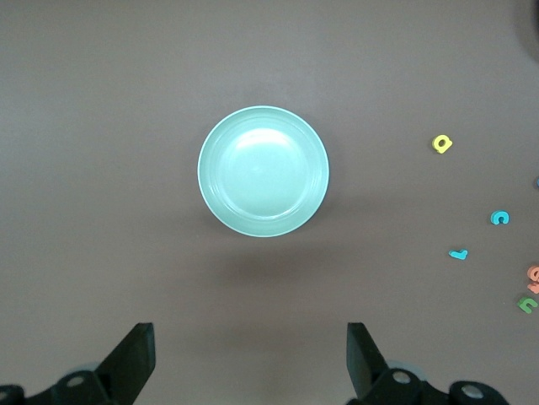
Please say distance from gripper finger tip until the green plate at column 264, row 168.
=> About 367 millimetres.
